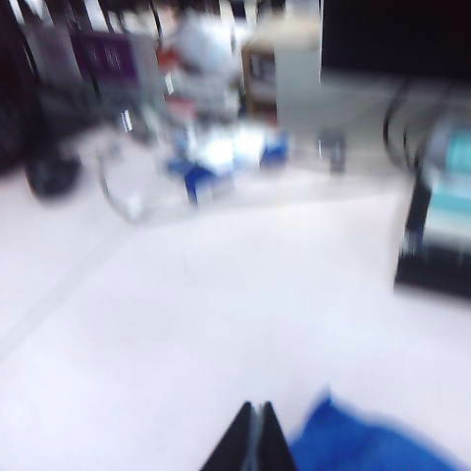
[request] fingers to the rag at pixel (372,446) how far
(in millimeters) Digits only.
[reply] 222
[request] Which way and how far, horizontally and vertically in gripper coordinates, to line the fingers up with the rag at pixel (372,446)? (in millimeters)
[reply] right: 54, then down: 184
